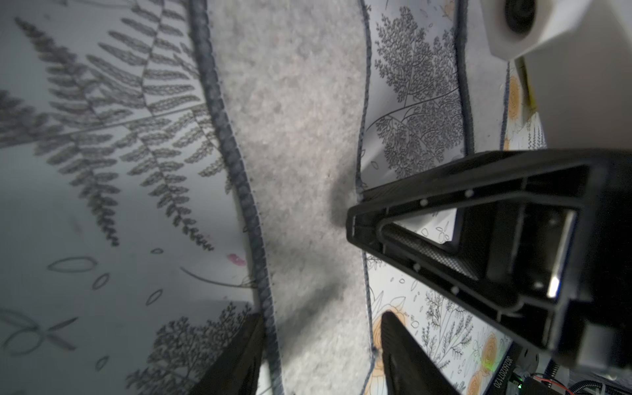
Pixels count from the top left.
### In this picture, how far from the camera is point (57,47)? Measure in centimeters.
6.2 cm

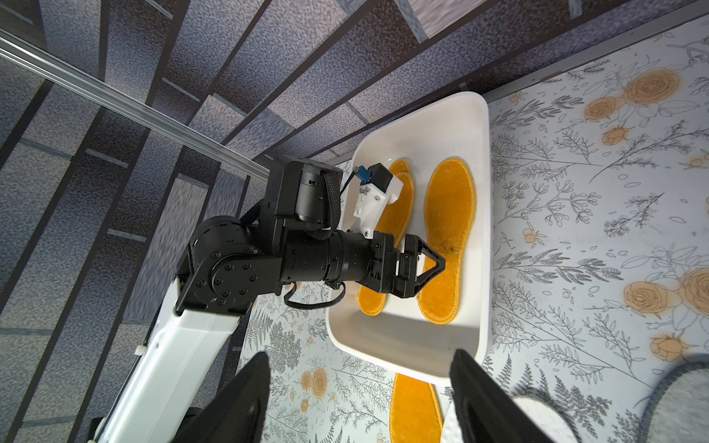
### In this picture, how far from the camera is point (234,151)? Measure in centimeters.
76.2 cm

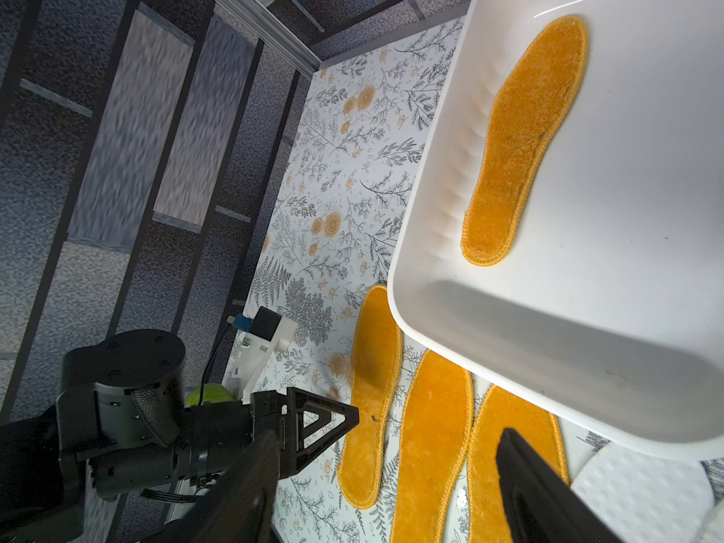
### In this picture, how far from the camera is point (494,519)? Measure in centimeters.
24.1 cm

